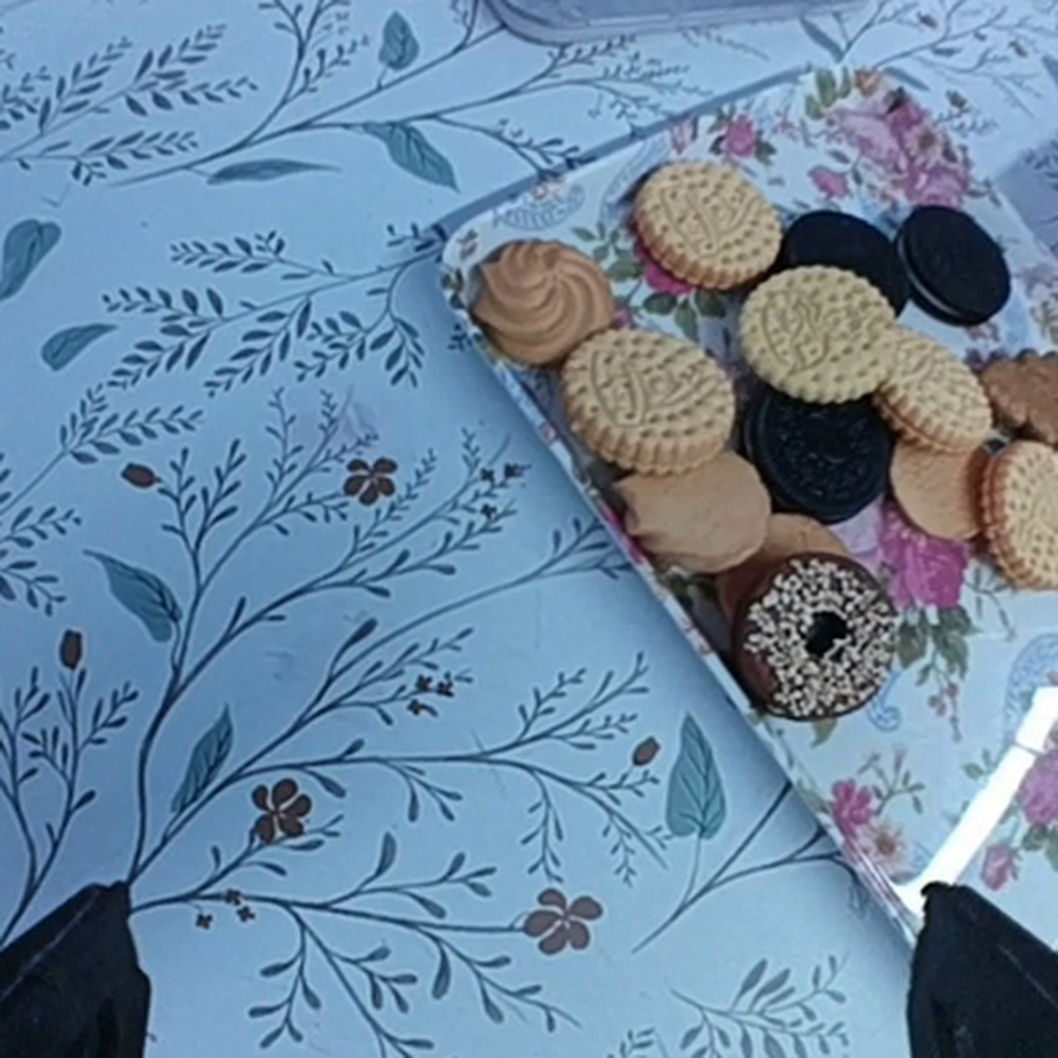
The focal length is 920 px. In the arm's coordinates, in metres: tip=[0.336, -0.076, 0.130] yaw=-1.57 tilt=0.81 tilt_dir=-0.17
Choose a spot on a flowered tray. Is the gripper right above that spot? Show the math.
Flowered tray: at (1024, 747)
Spot straight below the gripper: (440, 869)
Offset right in the image ≈ 0.177 m
Offset up in the image ≈ 0.024 m
Image right, in the arm's axes = (cos(yaw), sin(yaw)) = (cos(-1.57), sin(-1.57)) = (0.001, -1.000)
Image up, in the arm's axes = (-sin(yaw), cos(yaw)) = (1.000, 0.001)
Move = offset right × image right + offset up × image up = 0.177 × (0.001, -1.000) + 0.024 × (1.000, 0.001) = (0.024, -0.177) m
Target = tip + move = (0.336, -0.076) + (0.024, -0.177) = (0.360, -0.253) m
Distance to move = √(0.024² + (-0.177)²) = 0.179 m
Lined up (within 0.02 m)? 0.179 ≥ 0.02, so no
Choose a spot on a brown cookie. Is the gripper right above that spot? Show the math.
Brown cookie: at (1043, 404)
Spot straight below the gripper: (440, 869)
Offset right in the image ≈ 0.196 m
Offset up in the image ≈ 0.135 m
Image right, in the arm's axes = (cos(yaw), sin(yaw)) = (cos(-1.57), sin(-1.57)) = (0.001, -1.000)
Image up, in the arm's axes = (-sin(yaw), cos(yaw)) = (1.000, 0.001)
Move = offset right × image right + offset up × image up = 0.196 × (0.001, -1.000) + 0.135 × (1.000, 0.001) = (0.135, -0.196) m
Target = tip + move = (0.336, -0.076) + (0.135, -0.196) = (0.471, -0.272) m
Distance to move = √(0.135² + (-0.196)²) = 0.238 m
Lined up (within 0.02 m)? 0.238 ≥ 0.02, so no
